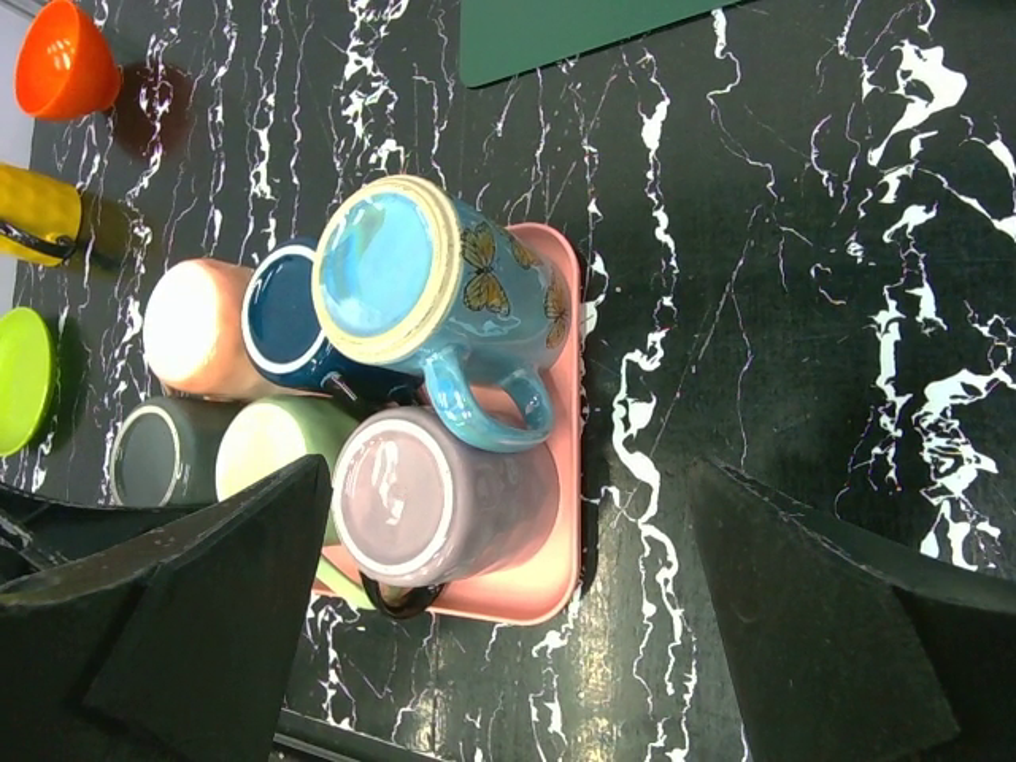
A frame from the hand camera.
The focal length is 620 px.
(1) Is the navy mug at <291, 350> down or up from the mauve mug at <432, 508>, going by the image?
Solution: up
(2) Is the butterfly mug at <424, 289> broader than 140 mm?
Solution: no
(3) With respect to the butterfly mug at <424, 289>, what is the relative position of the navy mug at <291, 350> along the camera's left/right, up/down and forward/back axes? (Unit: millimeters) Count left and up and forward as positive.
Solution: (82, -20, 77)
